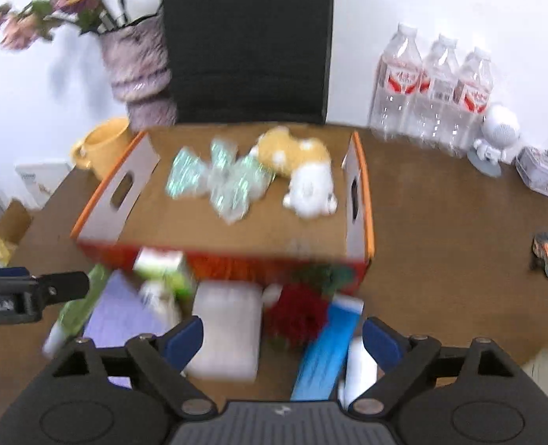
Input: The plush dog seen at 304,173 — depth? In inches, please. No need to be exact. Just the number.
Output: 14
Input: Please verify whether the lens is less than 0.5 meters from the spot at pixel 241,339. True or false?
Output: True
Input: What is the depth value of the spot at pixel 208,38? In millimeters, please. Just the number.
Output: 367
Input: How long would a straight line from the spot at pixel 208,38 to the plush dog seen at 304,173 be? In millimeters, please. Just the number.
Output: 253
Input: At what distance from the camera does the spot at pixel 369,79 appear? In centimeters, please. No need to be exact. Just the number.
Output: 47
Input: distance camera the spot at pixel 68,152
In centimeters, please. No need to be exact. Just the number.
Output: 76
